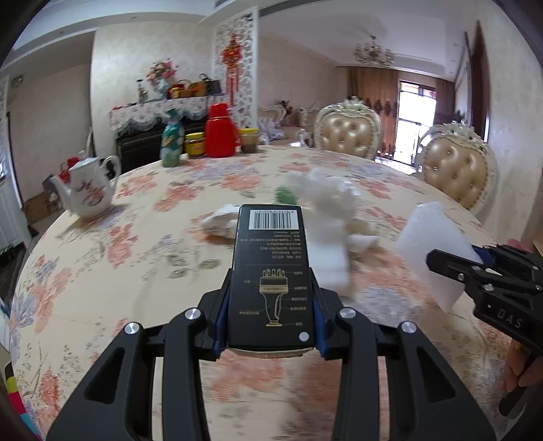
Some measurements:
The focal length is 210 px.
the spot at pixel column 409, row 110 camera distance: 149 inches
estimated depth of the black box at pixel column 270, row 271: 4 inches
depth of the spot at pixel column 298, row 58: 134 inches
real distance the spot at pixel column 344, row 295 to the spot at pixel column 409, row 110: 223 inches
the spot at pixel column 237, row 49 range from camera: 78 inches
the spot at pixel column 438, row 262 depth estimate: 5 inches
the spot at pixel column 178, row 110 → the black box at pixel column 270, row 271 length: 105 inches
